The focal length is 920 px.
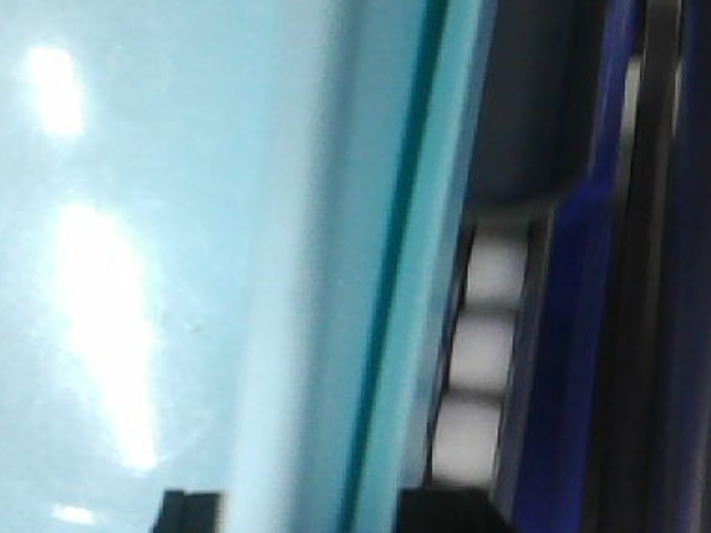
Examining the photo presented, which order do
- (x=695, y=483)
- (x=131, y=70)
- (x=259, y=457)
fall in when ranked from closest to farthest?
(x=259, y=457) < (x=131, y=70) < (x=695, y=483)

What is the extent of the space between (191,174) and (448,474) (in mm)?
169

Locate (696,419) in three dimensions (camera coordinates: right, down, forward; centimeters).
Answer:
(10.5, 4.7, 28.9)

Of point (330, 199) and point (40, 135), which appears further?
point (40, 135)

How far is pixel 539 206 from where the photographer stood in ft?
1.14

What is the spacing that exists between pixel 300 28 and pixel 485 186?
0.28 metres

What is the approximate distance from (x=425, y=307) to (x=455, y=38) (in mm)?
26

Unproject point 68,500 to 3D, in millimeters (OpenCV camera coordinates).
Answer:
(-60, 49, 192)

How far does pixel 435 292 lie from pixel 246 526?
0.03 m

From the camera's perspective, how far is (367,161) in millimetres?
83

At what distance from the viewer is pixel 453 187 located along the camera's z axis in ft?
0.31

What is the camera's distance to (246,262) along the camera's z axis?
18.6 cm

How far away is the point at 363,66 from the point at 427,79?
0.01 meters

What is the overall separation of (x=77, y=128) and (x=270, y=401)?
0.423 ft

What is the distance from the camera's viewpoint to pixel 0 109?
0.625 feet

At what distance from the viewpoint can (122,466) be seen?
7.47 inches

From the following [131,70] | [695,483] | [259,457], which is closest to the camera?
[259,457]

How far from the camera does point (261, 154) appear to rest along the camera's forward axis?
18.3 centimetres

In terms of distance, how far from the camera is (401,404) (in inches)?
3.48

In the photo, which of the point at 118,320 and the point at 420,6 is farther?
the point at 118,320

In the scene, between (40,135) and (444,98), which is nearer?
(444,98)

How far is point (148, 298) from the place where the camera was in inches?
7.44

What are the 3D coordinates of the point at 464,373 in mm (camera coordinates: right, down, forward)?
(39, 39, 335)
